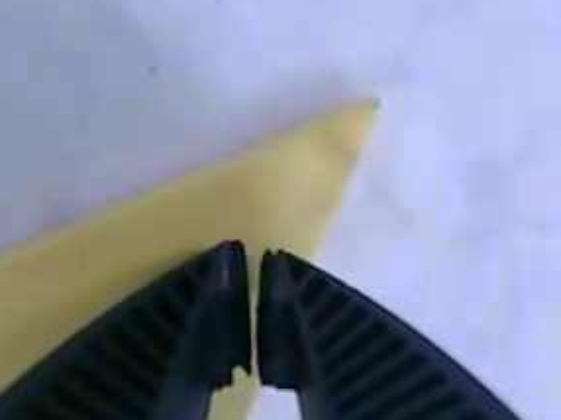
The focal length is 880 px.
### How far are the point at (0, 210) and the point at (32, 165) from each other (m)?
0.009

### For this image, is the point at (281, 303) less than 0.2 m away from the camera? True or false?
true

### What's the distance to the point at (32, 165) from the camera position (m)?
0.134

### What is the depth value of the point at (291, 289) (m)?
0.117

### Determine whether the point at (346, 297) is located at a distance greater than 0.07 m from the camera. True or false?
true

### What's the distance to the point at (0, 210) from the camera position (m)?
0.136

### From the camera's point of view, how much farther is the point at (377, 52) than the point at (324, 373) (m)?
0.031

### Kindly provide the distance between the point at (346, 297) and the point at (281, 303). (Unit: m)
0.009

